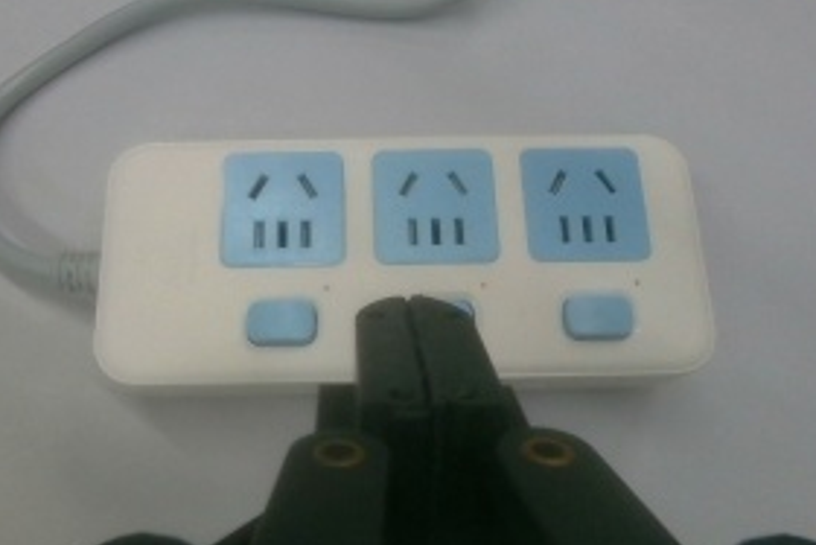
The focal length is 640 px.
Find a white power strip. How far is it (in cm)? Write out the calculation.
Pixel: (397, 255)
Edge pixels: (102, 266), (699, 258)
Size in pixels = sqrt((699 - 102)**2 + (266 - 258)**2) = 597 px
Actual size ~ 16.3 cm
Depth = focal length * actual size / size in pixels = 640 * 16.3 / 597 = 17.5 cm
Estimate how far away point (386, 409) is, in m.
0.081
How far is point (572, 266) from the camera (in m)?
0.172
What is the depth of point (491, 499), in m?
0.075
